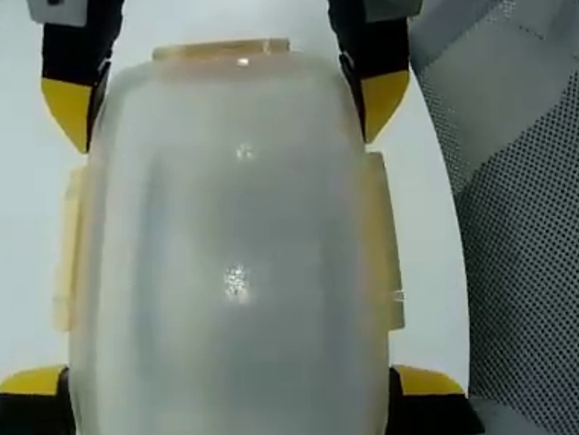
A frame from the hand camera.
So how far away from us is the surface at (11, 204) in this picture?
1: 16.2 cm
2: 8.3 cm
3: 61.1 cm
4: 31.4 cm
1
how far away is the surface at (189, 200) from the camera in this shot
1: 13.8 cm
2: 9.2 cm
1
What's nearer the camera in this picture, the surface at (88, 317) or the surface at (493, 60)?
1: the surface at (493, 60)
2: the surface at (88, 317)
2
